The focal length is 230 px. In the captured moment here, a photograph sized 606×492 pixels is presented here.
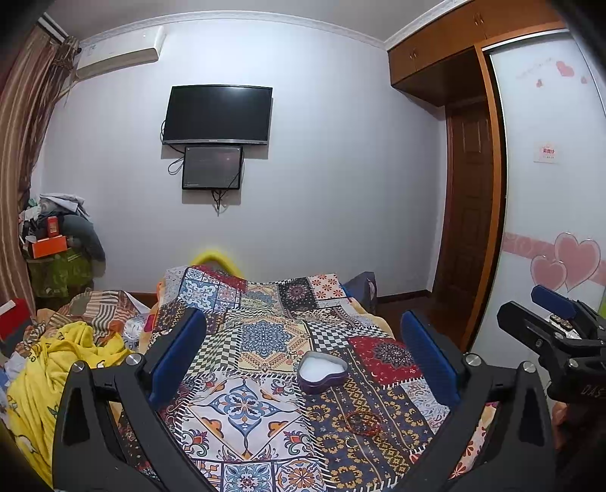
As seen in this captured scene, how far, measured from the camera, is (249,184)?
1536mm

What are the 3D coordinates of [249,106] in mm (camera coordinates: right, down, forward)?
(-372, -938, 1352)

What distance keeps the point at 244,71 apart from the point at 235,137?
0.57 metres

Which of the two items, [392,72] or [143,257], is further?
[392,72]

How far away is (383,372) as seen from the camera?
0.42 metres

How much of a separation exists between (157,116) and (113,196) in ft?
2.14

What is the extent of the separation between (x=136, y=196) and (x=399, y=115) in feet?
7.37

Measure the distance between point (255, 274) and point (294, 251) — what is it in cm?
33.8

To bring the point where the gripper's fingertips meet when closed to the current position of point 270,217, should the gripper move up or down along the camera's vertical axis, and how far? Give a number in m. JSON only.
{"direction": "up", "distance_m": 0.222}

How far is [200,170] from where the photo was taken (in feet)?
4.43

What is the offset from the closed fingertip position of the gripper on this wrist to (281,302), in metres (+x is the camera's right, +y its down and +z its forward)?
(-0.091, 0.200, 0.786)

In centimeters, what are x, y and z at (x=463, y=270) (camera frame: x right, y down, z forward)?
(145.3, 24.2, 175.5)

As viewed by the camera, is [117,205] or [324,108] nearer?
[117,205]

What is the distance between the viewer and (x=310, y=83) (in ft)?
4.89

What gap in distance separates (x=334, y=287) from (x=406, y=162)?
1.49 m

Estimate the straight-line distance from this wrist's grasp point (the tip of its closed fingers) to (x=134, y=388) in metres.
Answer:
0.10

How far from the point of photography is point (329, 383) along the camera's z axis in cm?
38.4

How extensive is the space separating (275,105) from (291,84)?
227mm

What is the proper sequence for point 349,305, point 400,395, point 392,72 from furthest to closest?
point 392,72 > point 349,305 > point 400,395

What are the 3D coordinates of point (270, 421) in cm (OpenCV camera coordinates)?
(-4.9, 25.9, 26.5)

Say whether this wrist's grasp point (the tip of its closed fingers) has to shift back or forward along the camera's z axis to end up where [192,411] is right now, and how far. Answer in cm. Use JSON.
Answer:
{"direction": "forward", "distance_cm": 12.1}

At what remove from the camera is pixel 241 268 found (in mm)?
1637

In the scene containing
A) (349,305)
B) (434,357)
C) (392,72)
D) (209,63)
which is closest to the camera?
(434,357)

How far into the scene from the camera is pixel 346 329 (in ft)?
2.03

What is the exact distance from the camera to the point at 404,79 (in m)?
1.49

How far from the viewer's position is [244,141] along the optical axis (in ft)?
4.59

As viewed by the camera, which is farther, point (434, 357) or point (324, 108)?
point (324, 108)
